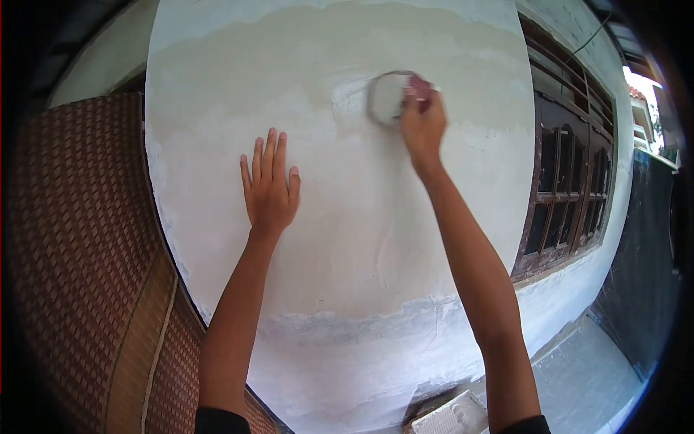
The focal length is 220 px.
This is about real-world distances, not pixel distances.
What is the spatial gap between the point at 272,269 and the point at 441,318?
48.0cm

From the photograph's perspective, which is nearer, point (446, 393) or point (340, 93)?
point (340, 93)

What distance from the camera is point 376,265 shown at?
46.0cm

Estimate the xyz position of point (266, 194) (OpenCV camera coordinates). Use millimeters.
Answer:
(-132, -46, 349)

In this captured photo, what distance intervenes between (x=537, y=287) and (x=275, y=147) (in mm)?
966

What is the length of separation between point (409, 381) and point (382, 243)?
0.690 m

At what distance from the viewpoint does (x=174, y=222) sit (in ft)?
1.222

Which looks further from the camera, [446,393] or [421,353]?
[446,393]

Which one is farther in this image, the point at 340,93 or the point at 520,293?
the point at 520,293

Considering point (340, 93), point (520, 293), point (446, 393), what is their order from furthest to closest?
point (446, 393) > point (520, 293) > point (340, 93)

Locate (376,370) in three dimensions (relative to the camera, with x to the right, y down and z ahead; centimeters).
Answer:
(10.1, 50.2, 63.0)

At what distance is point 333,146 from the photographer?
1.193 ft

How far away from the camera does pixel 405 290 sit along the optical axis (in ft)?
1.630

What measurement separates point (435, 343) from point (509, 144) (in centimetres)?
61.8

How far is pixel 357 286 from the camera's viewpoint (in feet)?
1.556

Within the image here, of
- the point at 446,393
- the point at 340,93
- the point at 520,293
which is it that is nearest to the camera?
the point at 340,93

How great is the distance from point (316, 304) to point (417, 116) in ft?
1.415

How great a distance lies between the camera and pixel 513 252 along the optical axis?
507mm

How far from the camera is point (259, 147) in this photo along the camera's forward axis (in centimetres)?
33.6

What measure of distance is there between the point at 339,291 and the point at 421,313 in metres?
0.244

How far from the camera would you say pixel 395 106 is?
309 mm

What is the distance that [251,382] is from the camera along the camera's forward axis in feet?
2.001

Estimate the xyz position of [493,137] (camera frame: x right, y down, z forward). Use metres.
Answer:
(0.320, -0.186, 0.381)
